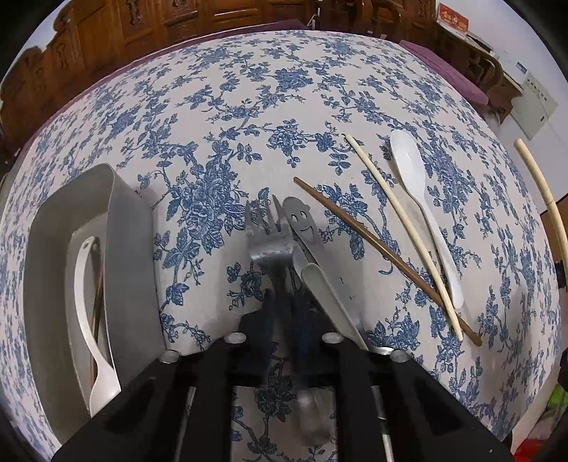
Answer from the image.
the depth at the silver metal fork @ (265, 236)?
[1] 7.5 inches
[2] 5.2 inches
2
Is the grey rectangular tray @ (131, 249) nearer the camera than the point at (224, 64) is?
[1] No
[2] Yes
2
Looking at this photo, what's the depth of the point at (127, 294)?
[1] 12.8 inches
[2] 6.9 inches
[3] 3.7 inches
3
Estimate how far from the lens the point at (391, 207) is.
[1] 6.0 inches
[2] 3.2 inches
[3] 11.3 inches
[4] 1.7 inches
1
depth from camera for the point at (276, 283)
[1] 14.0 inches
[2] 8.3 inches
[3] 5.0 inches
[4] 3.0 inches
3
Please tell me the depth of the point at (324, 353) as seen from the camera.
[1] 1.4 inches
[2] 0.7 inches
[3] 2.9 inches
3
